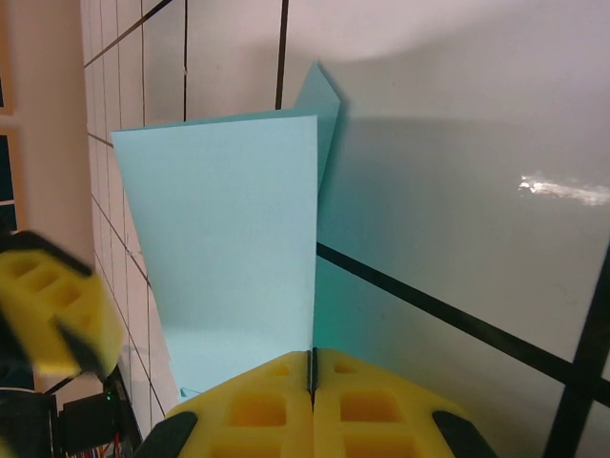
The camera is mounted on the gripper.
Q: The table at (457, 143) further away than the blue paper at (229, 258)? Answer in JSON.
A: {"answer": false}
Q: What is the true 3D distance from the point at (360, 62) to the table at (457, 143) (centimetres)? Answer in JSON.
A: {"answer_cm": 4}
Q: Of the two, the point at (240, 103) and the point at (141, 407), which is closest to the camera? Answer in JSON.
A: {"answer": "point at (240, 103)"}
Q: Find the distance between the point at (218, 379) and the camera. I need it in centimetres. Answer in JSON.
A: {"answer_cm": 13}
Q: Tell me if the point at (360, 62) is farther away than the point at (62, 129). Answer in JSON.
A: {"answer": false}
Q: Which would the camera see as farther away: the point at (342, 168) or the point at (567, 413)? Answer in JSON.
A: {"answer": "point at (342, 168)"}
